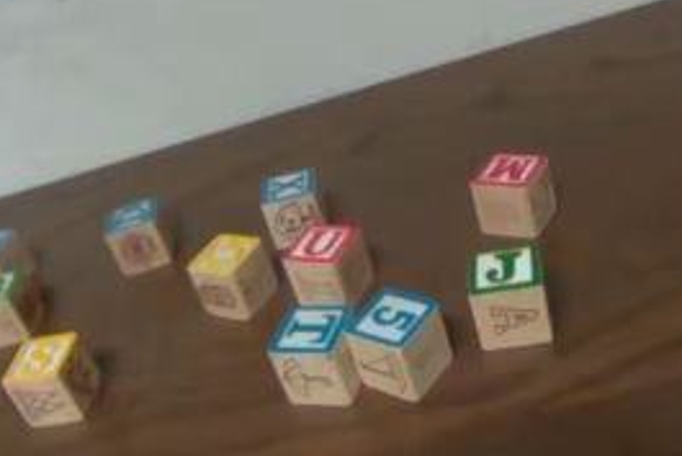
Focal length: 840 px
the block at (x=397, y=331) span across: 1.5 in
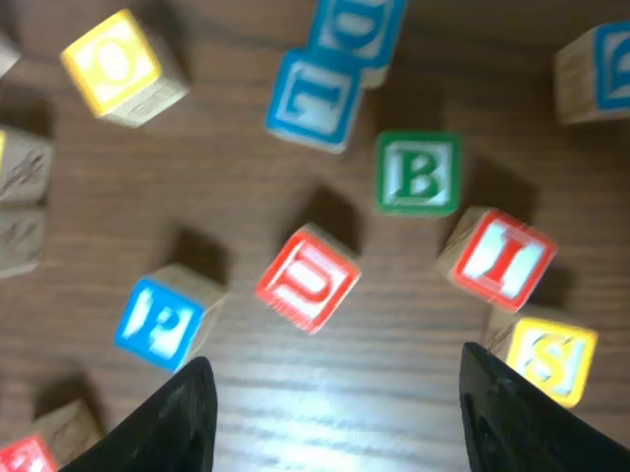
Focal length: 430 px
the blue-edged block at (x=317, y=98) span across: 1.3 in
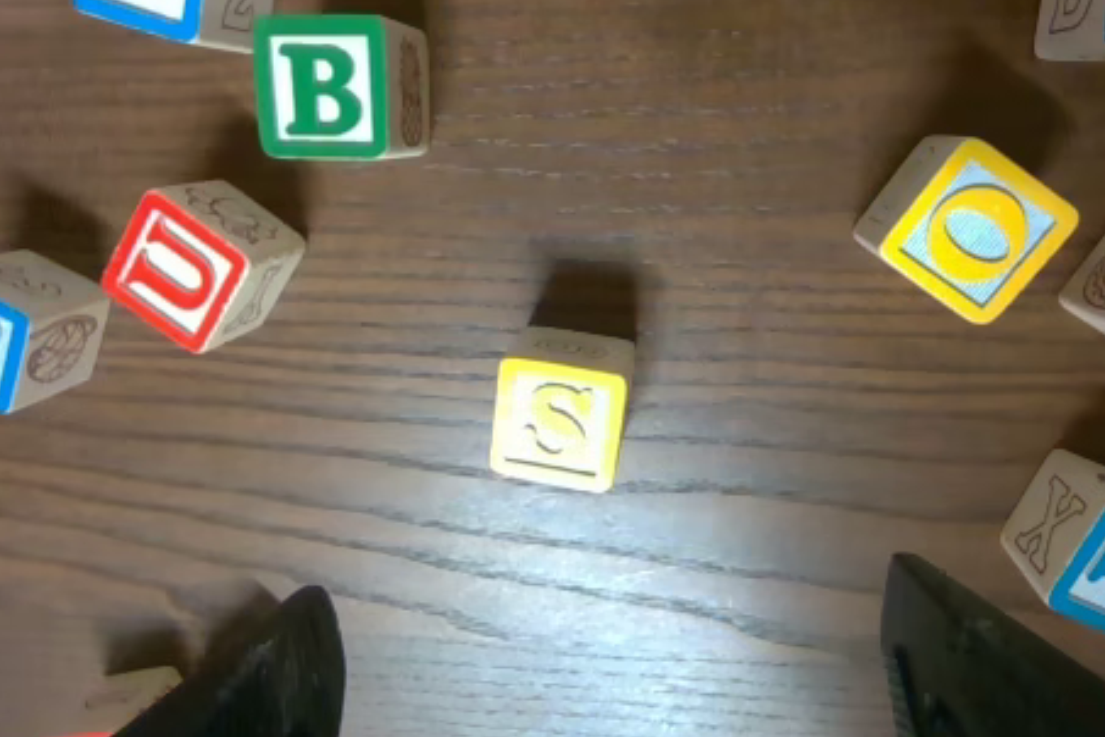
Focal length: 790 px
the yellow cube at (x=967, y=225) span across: 1.4 in
